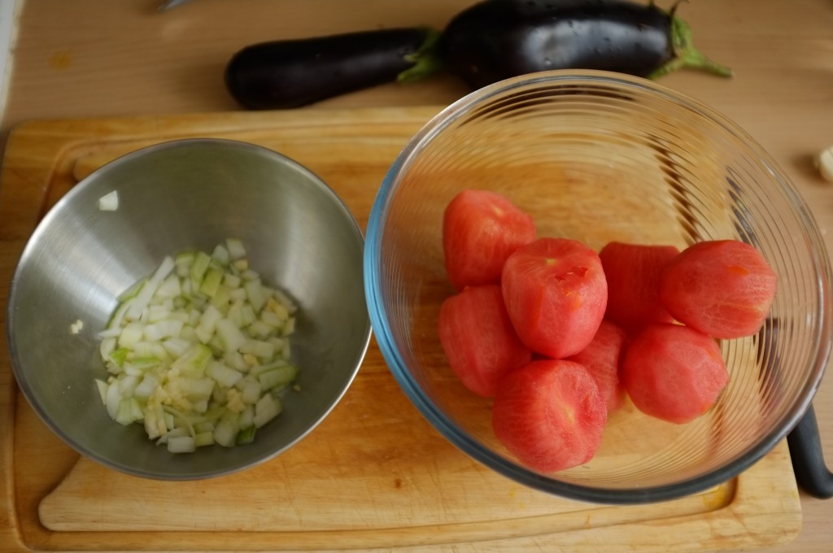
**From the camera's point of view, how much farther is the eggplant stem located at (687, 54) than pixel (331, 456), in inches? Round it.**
5 inches

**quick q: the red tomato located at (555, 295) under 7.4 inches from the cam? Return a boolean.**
false

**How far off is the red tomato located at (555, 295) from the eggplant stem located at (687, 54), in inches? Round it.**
11 inches

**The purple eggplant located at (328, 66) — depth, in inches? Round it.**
24 inches

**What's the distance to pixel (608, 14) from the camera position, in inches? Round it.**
23 inches

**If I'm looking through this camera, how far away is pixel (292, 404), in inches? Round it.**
21 inches

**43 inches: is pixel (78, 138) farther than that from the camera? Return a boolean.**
false

